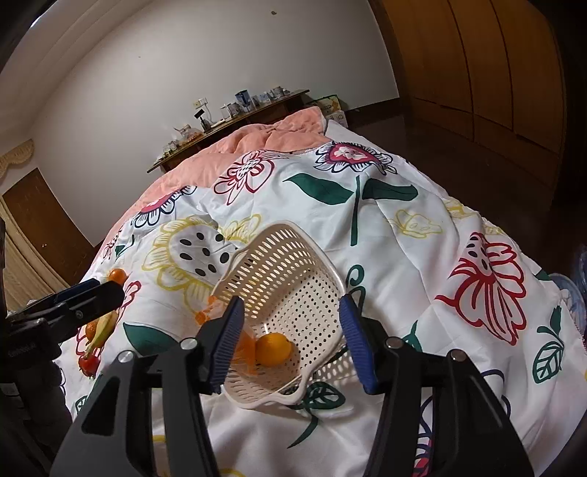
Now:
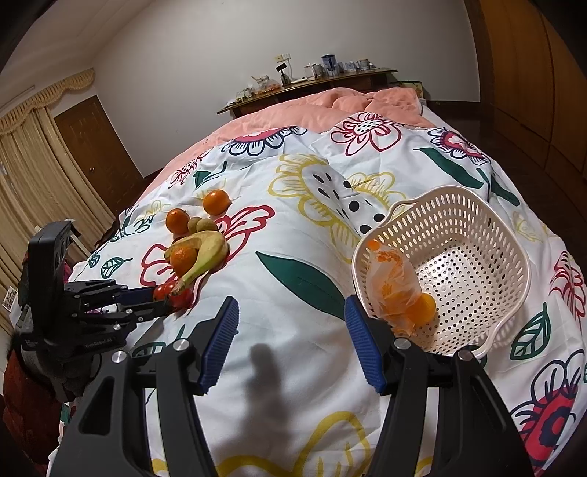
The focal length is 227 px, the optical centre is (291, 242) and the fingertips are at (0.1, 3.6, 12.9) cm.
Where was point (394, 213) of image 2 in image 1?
[233, 264]
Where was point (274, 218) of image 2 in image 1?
[139, 291]
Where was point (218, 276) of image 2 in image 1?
[107, 342]
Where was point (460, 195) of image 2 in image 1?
[287, 230]
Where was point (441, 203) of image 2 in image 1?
[276, 242]
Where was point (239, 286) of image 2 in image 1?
[112, 350]
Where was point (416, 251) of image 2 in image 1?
[272, 291]
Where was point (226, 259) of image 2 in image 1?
[113, 329]
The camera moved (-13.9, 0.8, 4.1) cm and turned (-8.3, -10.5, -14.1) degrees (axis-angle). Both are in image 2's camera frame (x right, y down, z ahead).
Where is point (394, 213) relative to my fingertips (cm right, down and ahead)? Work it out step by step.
In image 1: (233, 264)
Lens distortion: too large to triangulate
Estimated depth ≈ 24.1 cm
Right of the camera ≈ 11.9 cm
Down from the camera ≈ -3.3 cm
From the fingertips = (right, down, depth) - fingertips = (11.9, -3.3, 24.1) - (0.1, 3.6, 12.9) = (11.8, -6.9, 11.2) cm
Between the fingers? no
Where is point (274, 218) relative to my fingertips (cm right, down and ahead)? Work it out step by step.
In image 1: (139, 291)
Lens distortion: too large to triangulate
Estimated depth ≈ 23.8 cm
Right of the camera = (x - centre x) · depth / focal length = (274 - 291) · 23.8 / 227 = -1.8 cm
Down from the camera = (y - centre y) · depth / focal length = (218 - 242) · 23.8 / 227 = -2.5 cm
From the fingertips = (right, down, depth) - fingertips = (-1.8, -2.5, 23.8) - (0.1, 3.6, 12.9) = (-1.9, -6.1, 10.9) cm
Between the fingers? no
